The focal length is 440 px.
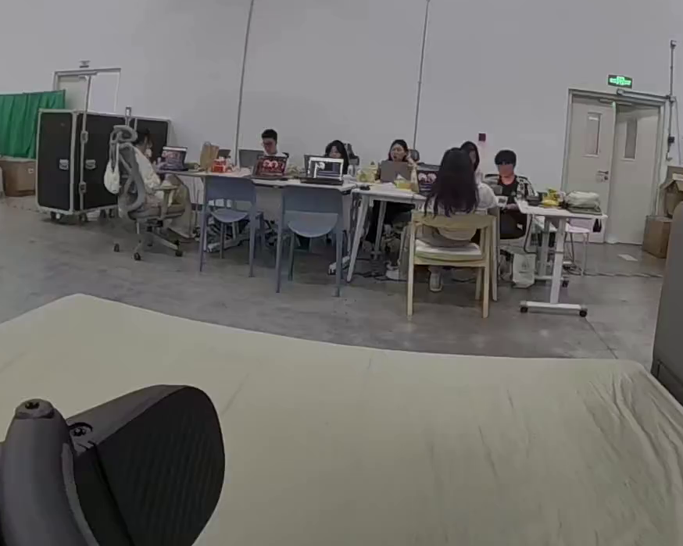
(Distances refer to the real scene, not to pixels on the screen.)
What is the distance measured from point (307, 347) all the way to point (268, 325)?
1.465 metres

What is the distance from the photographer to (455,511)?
0.696 m

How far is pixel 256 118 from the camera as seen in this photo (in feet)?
20.088

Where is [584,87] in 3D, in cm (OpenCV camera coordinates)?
(323.4, -247.5, 498.7)

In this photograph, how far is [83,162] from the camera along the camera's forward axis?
4787 mm

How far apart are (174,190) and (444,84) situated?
3.664m

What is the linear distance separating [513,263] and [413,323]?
4.569ft

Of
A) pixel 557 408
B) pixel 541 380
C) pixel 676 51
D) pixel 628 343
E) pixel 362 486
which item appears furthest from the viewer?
pixel 676 51

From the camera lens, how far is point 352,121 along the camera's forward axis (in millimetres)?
5824

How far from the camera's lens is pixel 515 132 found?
17.645 feet

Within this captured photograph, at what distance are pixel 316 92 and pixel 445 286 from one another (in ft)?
11.717

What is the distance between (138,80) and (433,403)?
7.249 metres

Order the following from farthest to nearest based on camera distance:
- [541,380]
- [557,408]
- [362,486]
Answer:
[541,380]
[557,408]
[362,486]

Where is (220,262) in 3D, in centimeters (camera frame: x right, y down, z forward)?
(-112.0, -7.1, 410.1)

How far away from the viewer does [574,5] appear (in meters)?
4.691

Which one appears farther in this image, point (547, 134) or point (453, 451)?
point (547, 134)

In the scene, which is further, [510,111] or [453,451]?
[510,111]

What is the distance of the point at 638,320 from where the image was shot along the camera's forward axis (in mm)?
2748

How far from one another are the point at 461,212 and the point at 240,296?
1680mm

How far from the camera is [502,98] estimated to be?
5.296 m

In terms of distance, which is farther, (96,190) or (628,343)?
(96,190)

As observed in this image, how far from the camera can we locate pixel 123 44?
6.355 meters

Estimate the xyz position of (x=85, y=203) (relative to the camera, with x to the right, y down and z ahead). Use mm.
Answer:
(-3171, -667, 4962)
